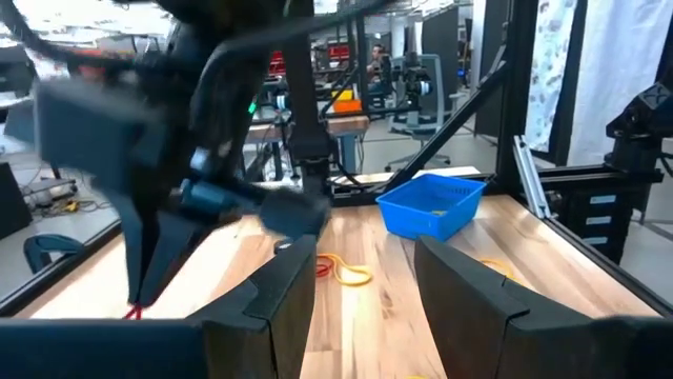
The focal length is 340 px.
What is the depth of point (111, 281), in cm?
47.2
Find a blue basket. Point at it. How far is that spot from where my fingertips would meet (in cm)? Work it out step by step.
Where the fingertips would meet: pixel (370, 252), depth ~ 11.0 cm
Blue basket: pixel (435, 203), depth ~ 60.6 cm
Forward = object depth - fingertip depth = 60.6 - 11.0 = 49.6 cm
Right of the fingertips ~ 16.3 cm
Down from the fingertips ~ 0.1 cm
Distance = sqrt(forward**2 + right**2 + down**2) = sqrt(49.6**2 + 16.3**2 + 0.1**2) = 52.2 cm
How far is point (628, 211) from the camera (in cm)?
63.3
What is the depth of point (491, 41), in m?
3.527
